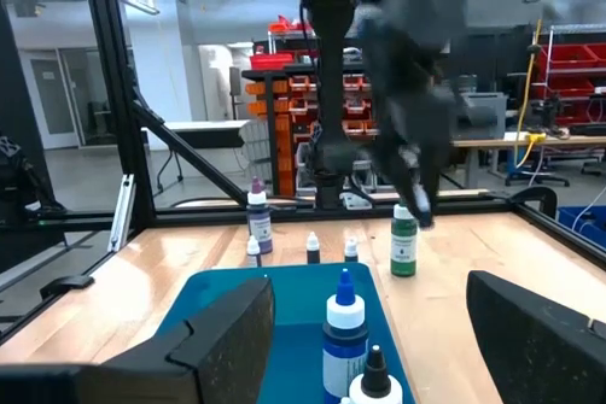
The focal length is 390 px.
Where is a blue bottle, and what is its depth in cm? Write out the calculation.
Location: (345, 327)
Edges: (324, 342), (366, 344)
Apparent size = √((366 - 324)² + (344 - 342)²) = 42 px
Real size ≈ 3.0 cm
Depth = focal length · real size / apparent size = 390 · 3.0 / 42 = 27.9 cm
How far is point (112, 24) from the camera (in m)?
0.66
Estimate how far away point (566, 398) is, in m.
0.07
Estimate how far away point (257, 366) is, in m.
0.09
